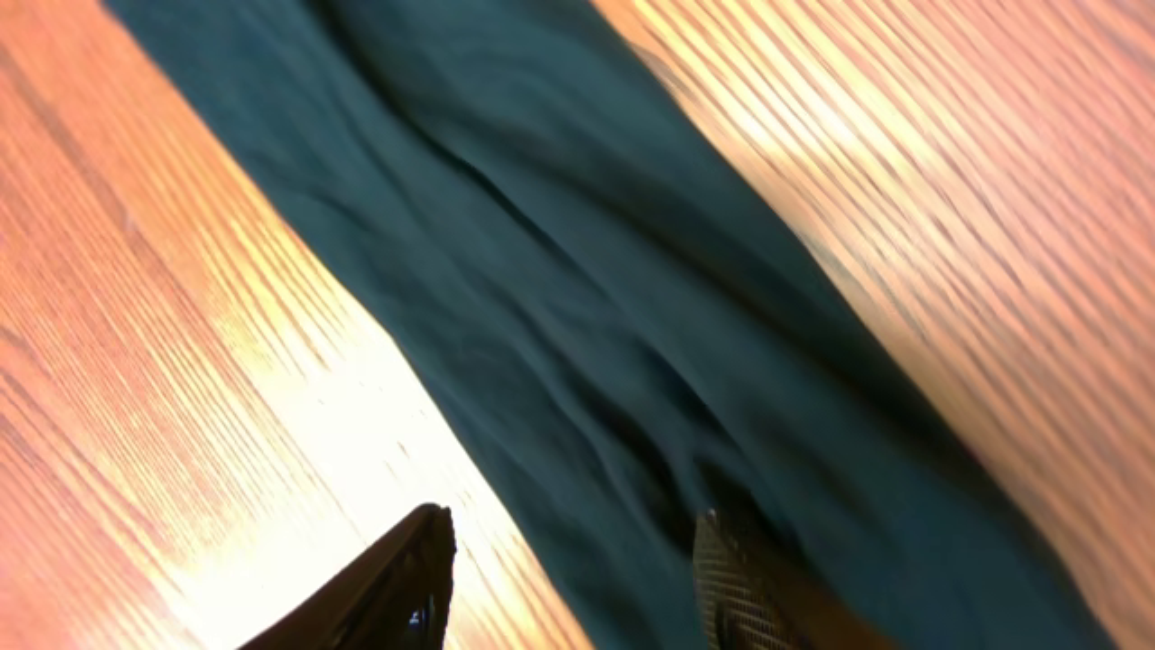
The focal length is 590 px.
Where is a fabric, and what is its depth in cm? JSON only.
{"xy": [659, 376], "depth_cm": 18.4}
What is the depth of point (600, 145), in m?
0.181
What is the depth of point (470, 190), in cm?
19.6
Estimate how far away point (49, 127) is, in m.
0.250
